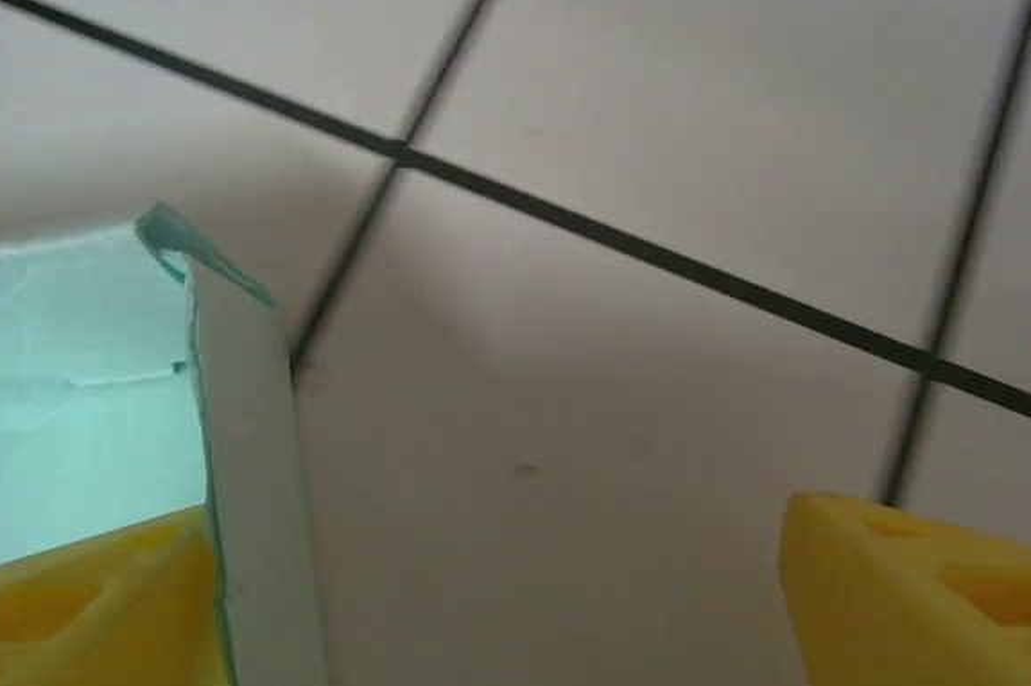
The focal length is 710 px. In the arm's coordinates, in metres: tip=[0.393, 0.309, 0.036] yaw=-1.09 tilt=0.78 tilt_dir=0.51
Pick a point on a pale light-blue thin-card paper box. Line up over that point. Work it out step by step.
Pale light-blue thin-card paper box: pixel (108, 368)
Spot straight below the gripper: (519, 532)
Error right in the image ≈ -0.069 m
Error up in the image ≈ 0.027 m
Image right, in the arm's axes = (cos(yaw), sin(yaw)) = (cos(-1.09), sin(-1.09)) = (0.462, -0.887)
Image up, in the arm's axes = (-sin(yaw), cos(yaw)) = (0.887, 0.462)
Move = error right × image right + error up × image up = -0.069 × (0.462, -0.887) + 0.027 × (0.887, 0.462) = (-0.008, 0.074) m
New position = tip + move = (0.393, 0.309) + (-0.008, 0.074) = (0.385, 0.383) m
Length of the move = √((-0.008)² + 0.074²) = 0.074 m
Lined up before moving (within 0.02 m)? 0.074 ≥ 0.02, so no
